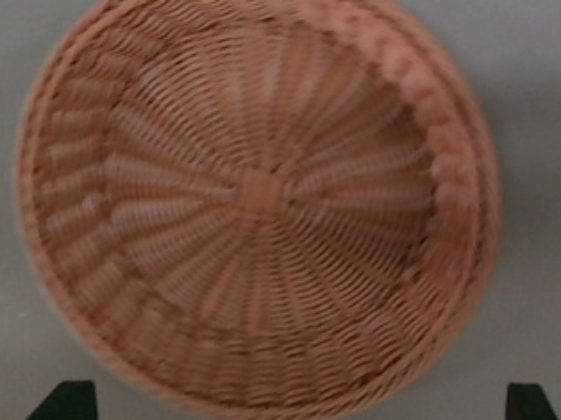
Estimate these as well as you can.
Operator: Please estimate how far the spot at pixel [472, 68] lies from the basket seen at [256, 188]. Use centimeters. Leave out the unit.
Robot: 15.9
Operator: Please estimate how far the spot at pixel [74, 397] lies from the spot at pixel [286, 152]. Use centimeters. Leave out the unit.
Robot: 31.1
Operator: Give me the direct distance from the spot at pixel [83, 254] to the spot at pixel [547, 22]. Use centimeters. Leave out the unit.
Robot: 33.3
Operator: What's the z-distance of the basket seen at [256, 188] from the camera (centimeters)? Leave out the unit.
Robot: 45.8
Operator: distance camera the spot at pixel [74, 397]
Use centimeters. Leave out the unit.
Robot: 14.5
